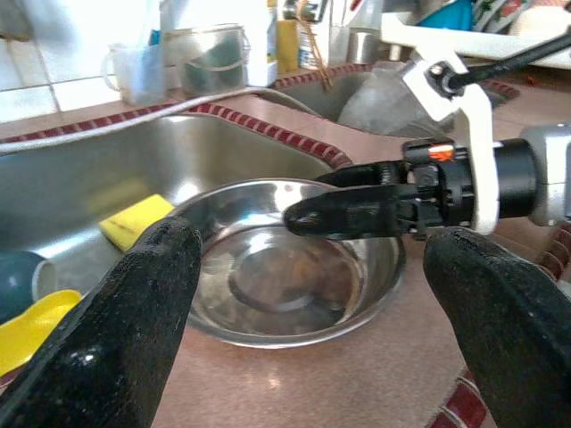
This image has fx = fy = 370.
[INFO] depth of the spot at (x=164, y=366): 7.5 centimeters
[INFO] proximity winner the spot at (x=288, y=200) vs the spot at (x=24, y=86): The spot at (x=288, y=200)
[INFO] the spot at (x=184, y=194) camera depth: 56.9 centimeters
[INFO] range the spot at (x=217, y=192) to the spot at (x=288, y=200): 5.3 centimeters
[INFO] farther item, the spot at (x=265, y=114) vs the spot at (x=517, y=377): The spot at (x=265, y=114)
